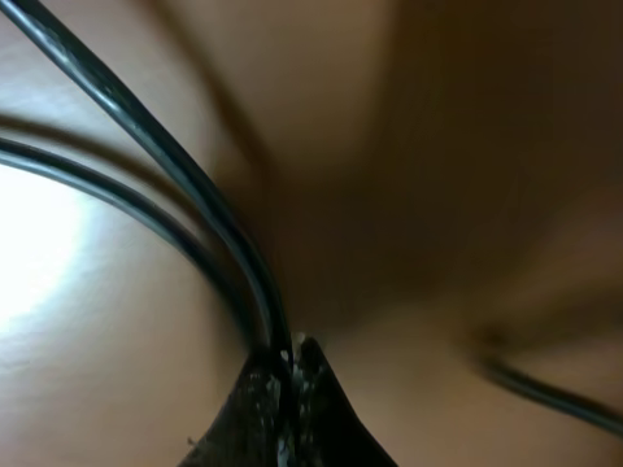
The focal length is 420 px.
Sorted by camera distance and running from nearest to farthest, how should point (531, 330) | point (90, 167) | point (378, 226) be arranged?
point (90, 167) → point (378, 226) → point (531, 330)

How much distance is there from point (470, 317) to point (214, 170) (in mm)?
82

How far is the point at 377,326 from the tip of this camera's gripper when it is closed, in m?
0.04

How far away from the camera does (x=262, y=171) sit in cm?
9.2

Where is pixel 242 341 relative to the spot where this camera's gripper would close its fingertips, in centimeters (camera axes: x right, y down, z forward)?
(-1.0, -0.6, 1.5)

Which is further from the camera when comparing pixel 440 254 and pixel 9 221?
pixel 440 254

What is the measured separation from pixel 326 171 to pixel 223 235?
27mm

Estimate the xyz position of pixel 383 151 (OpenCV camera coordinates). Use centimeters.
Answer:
(1.6, -1.9, 9.6)

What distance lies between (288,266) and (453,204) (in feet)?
0.14

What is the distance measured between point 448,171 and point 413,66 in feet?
0.09

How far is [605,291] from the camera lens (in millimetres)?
129

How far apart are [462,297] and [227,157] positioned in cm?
7.4

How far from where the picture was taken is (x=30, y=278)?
91 millimetres

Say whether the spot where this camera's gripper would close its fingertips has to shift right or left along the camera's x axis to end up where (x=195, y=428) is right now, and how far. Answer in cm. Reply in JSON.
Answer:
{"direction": "left", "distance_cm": 2.5}

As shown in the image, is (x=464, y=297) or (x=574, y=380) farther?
(x=574, y=380)

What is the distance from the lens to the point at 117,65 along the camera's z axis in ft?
0.25

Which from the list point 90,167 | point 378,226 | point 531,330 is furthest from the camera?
point 531,330

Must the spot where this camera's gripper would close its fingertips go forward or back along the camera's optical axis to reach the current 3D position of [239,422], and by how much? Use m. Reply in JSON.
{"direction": "back", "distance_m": 0.034}

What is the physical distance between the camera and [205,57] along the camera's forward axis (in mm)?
80

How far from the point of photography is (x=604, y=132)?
107mm

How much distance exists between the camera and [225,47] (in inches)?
3.17

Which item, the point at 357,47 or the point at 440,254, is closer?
the point at 357,47

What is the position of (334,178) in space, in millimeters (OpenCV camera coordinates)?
(5, -13, 97)

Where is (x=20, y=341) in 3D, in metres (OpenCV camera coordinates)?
(-0.071, 0.027, 0.096)

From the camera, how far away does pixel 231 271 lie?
10.1cm

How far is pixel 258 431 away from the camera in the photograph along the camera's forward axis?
0.06 m
